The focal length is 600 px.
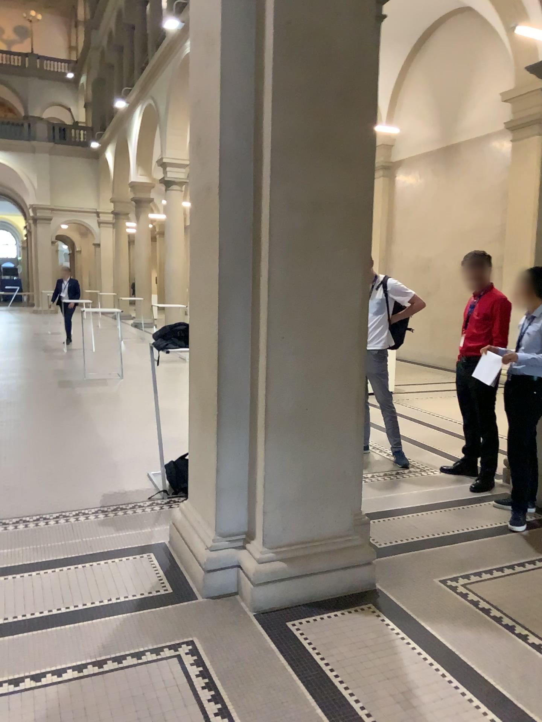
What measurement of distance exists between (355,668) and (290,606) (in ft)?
1.74

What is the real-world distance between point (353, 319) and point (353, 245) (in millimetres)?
385

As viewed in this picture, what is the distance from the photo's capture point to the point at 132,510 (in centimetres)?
412

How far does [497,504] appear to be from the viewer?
14.1 feet

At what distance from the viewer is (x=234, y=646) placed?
8.58ft

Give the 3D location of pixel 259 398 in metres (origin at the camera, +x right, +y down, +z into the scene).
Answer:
(-0.05, 0.22, 2.96)

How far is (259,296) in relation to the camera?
292cm

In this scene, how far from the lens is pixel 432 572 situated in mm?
3307

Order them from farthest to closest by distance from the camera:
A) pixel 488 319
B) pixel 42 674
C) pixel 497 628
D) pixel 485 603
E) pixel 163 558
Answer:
pixel 488 319
pixel 163 558
pixel 485 603
pixel 497 628
pixel 42 674

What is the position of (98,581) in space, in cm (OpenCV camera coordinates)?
(-90, 120, 316)

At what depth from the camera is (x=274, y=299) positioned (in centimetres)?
288

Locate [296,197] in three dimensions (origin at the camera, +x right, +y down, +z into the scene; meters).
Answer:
(0.13, -0.74, 2.86)

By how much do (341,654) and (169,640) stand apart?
2.47ft

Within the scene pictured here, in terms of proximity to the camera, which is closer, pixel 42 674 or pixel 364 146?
pixel 42 674

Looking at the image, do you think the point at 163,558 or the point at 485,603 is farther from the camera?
the point at 163,558

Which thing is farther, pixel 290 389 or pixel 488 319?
pixel 488 319

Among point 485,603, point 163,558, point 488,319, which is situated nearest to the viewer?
point 485,603

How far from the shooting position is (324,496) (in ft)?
10.2

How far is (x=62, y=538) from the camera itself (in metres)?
3.66

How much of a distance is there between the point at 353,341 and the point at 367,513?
1.52 m

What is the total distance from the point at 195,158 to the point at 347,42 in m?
0.95

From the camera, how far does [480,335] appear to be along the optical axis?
4.69 meters

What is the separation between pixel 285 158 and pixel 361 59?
72 centimetres
